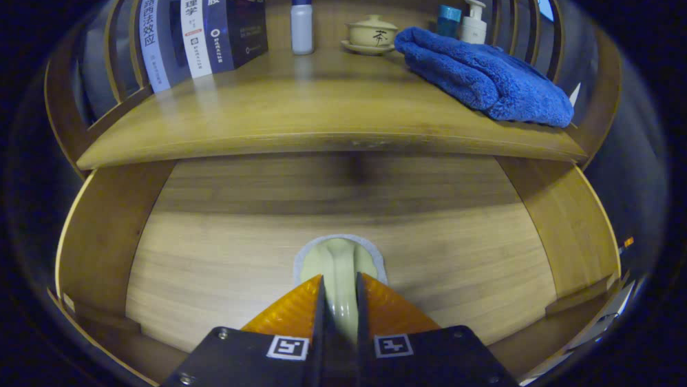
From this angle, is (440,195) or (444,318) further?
(440,195)

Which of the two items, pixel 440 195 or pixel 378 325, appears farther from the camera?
pixel 440 195

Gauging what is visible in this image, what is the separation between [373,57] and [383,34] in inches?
1.77

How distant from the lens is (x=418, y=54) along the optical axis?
173mm

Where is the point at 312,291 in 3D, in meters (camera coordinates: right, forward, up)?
(-0.018, 0.120, -0.066)

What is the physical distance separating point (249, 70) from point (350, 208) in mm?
225

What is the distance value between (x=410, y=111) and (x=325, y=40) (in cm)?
32.9

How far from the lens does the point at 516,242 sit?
0.645 ft

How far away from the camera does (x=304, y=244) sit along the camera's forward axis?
197mm

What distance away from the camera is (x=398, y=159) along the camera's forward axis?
0.273 m

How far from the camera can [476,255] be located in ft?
0.621

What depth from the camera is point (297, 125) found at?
0.393 feet

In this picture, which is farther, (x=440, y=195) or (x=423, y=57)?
(x=440, y=195)

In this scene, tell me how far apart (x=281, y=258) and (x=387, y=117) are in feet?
0.508

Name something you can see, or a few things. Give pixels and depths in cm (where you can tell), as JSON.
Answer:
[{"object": "white bottle", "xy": [302, 23]}, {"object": "wooden countertop", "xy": [310, 116], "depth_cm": 12.7}, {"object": "drawer", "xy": [105, 233]}, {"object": "pump bottle", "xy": [473, 21]}, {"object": "saucer", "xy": [368, 51], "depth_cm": 25.8}, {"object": "folded blue towel", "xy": [483, 77], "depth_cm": 11.9}]

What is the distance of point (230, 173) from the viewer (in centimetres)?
25.0

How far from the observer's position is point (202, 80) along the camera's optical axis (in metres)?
0.208

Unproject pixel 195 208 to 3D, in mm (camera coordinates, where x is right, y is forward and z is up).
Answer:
(-166, 214, -20)
